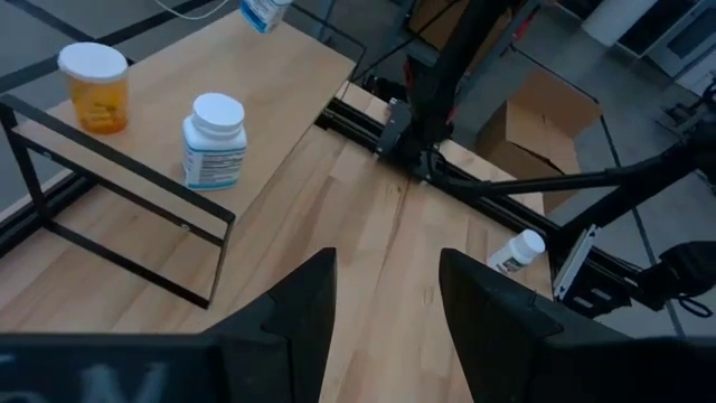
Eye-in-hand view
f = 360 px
If the round white cap at (93, 62) started tipping sideways toward the white bottle at (215, 133), which side of the round white cap at (93, 62), right or left as the camera sees it, would need a brace?
right
Which of the two gets the smaller horizontal pixel coordinate, the white bottle at (215, 133) or the round white cap at (93, 62)?
the round white cap
